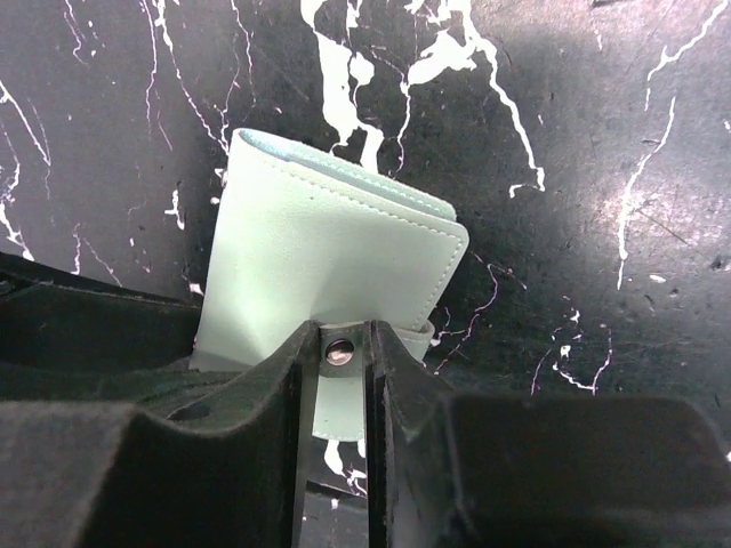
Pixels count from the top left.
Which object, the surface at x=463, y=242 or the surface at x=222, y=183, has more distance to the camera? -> the surface at x=222, y=183
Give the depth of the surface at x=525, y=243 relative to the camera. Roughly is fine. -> approximately 14cm
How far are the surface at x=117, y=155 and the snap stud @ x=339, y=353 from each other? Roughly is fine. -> approximately 12cm
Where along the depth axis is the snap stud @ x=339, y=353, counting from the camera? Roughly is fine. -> approximately 15cm
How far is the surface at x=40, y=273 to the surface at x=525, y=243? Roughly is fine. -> approximately 15cm
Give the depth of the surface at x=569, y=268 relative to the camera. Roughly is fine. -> approximately 14cm
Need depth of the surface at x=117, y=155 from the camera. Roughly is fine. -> approximately 17cm
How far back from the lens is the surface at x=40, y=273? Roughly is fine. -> approximately 14cm
